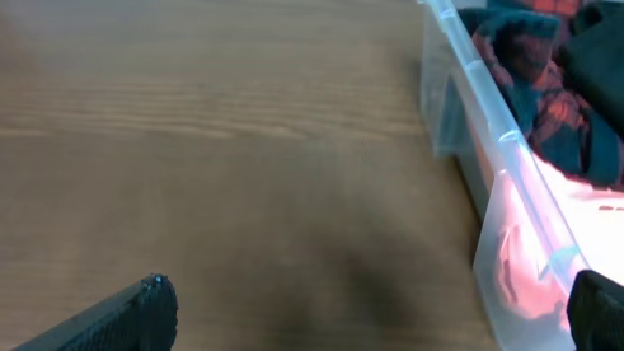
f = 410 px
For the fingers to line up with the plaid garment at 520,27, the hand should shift 7.6 centimetres to the right.
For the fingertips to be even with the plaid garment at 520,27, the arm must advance 13.2 centimetres.
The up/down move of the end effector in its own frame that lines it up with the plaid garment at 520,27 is 3.7 centimetres up.
